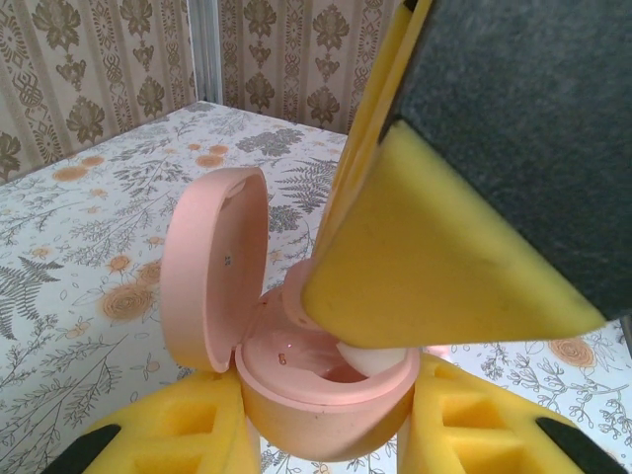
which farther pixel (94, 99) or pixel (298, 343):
pixel (94, 99)
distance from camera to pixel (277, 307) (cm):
9.3
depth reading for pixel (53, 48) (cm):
51.8
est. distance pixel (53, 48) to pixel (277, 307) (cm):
61.6
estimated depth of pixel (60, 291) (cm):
34.4
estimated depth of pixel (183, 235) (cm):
6.3
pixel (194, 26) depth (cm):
73.4
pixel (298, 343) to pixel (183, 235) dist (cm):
3.2
